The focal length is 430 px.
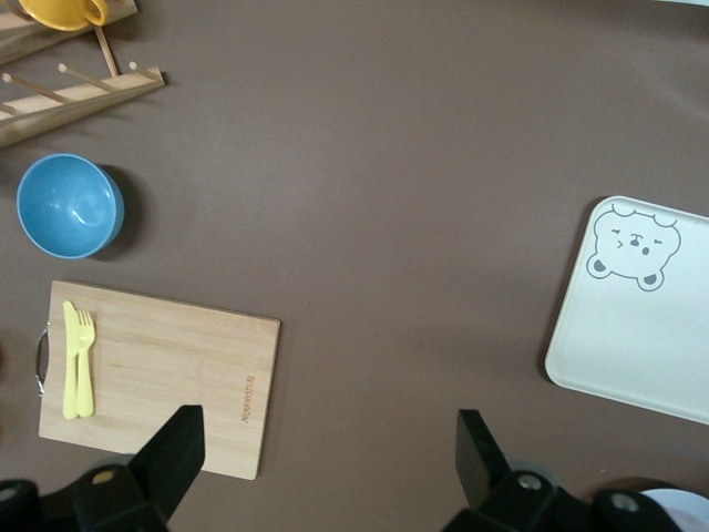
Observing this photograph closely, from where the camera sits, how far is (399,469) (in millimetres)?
616

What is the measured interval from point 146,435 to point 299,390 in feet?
0.77

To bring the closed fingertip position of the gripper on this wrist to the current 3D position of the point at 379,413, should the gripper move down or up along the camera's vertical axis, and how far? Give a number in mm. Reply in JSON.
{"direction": "down", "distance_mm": 141}

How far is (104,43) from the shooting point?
0.57 m

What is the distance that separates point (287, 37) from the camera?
1.850 ft

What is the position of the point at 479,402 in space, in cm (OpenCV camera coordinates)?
(17.0, 18.5, 60.1)

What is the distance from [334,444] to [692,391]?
499 mm

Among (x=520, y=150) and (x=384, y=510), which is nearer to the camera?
(x=520, y=150)

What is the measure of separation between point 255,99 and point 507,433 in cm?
57.9

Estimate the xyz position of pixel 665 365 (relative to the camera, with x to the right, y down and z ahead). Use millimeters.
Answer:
(417, 128, 577)

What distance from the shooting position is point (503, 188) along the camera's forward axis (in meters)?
0.57

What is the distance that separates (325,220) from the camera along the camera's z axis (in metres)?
0.59

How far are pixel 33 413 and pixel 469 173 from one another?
0.72 meters

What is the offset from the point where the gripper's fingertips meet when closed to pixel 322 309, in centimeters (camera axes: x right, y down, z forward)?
(-3.8, -0.8, 43.5)

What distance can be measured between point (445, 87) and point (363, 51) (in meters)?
0.12

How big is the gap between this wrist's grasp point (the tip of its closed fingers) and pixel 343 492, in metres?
0.53

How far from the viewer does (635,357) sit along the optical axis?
0.58 m

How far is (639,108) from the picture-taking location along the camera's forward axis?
0.55m

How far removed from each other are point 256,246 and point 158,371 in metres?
0.23

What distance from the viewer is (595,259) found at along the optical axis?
569mm

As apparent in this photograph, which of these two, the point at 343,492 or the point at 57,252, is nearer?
the point at 57,252

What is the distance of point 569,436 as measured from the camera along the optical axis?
0.60m

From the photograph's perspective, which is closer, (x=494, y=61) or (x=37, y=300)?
(x=494, y=61)

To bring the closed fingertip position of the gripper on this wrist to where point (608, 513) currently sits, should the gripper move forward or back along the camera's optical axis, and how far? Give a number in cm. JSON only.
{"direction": "back", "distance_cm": 7.1}

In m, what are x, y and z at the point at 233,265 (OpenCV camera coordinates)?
(-0.174, -0.007, 0.600)
